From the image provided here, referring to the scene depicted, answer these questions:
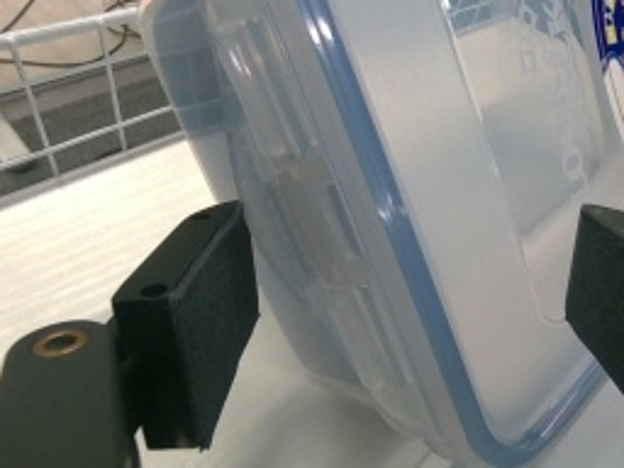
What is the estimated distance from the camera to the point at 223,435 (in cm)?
32.5

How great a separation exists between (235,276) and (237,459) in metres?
0.249

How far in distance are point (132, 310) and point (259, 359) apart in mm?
292

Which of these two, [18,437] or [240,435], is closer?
[18,437]

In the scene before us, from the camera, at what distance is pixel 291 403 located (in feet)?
1.117

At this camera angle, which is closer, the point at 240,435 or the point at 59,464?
the point at 59,464

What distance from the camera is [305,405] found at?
1.117 feet

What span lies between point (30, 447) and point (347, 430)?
11.61 inches

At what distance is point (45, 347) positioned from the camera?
7.5cm

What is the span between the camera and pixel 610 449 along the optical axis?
1.140 ft

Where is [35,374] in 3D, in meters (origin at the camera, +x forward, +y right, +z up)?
(0.069, -0.034, -0.017)

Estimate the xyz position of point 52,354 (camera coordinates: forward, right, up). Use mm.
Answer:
(73, -33, -16)

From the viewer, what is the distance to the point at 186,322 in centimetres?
8.0

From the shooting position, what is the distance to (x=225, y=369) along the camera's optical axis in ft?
0.312

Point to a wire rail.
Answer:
(8, 96)

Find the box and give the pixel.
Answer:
(447,181)

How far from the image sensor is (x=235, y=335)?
10.0 cm
